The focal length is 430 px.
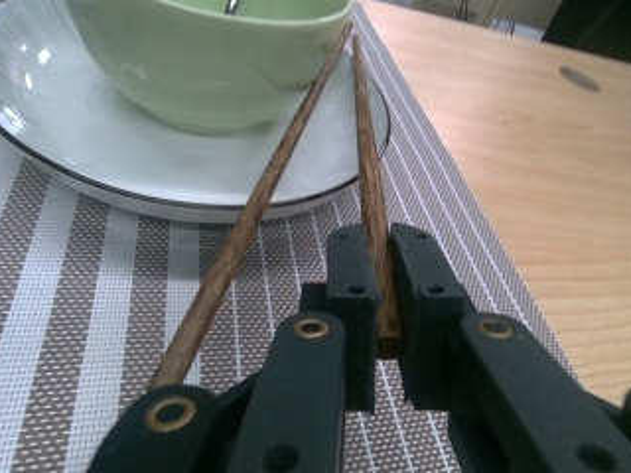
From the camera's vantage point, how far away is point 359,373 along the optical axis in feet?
0.257

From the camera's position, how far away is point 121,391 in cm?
12.8

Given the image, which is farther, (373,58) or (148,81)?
(373,58)

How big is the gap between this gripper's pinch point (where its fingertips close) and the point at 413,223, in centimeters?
10.7

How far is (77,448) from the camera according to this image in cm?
11.6

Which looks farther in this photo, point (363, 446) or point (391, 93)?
point (391, 93)

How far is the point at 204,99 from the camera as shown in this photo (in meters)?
0.172

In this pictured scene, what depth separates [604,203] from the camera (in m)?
0.280

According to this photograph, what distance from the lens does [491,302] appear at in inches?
7.51

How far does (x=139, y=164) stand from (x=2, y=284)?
0.066 m

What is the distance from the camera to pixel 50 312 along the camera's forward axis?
138 mm

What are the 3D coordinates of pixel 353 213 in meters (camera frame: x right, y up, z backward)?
(0.019, 0.011, -0.208)

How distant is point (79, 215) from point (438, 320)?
0.144 m

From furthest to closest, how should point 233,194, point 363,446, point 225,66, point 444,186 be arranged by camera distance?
point 444,186 > point 233,194 > point 225,66 > point 363,446

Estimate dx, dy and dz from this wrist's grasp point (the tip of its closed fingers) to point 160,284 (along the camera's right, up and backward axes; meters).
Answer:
(-0.069, -0.010, -0.041)

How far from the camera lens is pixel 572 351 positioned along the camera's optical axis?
0.185 meters

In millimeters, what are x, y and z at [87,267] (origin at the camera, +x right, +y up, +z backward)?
(-79, -11, -152)

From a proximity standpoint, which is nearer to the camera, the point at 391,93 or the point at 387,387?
the point at 387,387

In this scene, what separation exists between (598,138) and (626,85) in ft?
0.648

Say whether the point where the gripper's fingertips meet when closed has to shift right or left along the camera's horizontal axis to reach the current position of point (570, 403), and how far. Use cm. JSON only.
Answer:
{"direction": "right", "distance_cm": 1.8}

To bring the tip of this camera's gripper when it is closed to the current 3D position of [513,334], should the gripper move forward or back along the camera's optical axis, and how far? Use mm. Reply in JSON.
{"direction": "back", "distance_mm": 44}

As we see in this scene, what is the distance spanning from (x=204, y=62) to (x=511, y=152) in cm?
22.5

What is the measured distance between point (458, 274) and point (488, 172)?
0.329 feet

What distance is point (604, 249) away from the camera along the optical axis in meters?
0.245

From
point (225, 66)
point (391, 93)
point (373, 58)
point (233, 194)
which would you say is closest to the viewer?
point (225, 66)

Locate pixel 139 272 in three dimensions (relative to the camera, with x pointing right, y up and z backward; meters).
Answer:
(-0.063, -0.013, -0.155)

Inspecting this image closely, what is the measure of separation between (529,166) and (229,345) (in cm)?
24.0
